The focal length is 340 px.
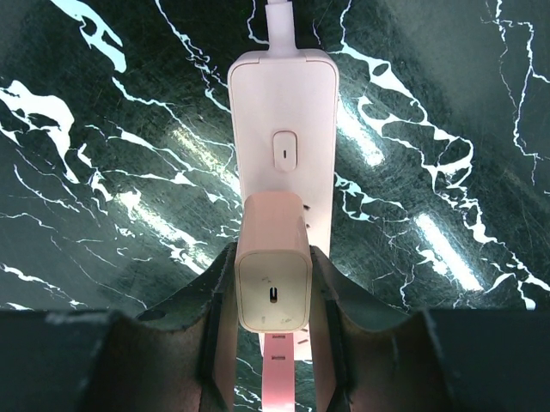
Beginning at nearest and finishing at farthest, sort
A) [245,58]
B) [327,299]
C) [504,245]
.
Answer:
[327,299]
[245,58]
[504,245]

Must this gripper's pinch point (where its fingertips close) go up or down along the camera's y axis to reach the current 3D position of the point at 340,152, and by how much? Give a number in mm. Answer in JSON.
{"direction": "up", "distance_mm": 49}

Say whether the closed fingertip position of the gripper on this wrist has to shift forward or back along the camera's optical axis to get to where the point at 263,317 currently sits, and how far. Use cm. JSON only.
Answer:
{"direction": "back", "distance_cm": 2.4}

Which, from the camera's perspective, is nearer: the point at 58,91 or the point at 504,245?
the point at 58,91

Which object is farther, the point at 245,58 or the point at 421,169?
the point at 421,169

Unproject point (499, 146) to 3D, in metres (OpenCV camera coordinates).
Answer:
(0.116, -0.033, 0.174)

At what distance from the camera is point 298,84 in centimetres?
13.1

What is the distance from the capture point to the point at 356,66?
15.3cm

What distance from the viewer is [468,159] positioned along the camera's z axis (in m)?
0.178

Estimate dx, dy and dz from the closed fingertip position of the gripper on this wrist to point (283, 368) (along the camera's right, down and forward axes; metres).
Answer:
(0.004, 0.064, 0.026)

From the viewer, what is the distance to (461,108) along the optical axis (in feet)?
0.534

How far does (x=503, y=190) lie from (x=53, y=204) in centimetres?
26.2

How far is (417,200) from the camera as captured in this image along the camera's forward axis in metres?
0.193

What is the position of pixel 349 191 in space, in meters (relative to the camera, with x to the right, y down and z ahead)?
(0.040, -0.010, 0.191)

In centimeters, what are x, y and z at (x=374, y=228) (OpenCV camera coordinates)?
(5.9, 1.2, 20.6)

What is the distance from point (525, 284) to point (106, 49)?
29.1cm

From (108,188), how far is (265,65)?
0.120 m

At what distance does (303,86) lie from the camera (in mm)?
131

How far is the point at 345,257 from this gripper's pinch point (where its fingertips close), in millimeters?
84

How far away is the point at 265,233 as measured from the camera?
4.94 inches

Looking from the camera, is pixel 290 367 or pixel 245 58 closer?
pixel 245 58

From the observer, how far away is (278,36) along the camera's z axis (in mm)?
130

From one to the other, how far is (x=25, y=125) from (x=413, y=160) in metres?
0.203

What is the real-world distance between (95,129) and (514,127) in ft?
0.698

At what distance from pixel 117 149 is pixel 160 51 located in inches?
2.28

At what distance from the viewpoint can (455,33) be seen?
14.4 cm

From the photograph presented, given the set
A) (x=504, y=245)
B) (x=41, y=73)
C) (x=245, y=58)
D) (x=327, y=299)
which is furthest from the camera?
(x=504, y=245)
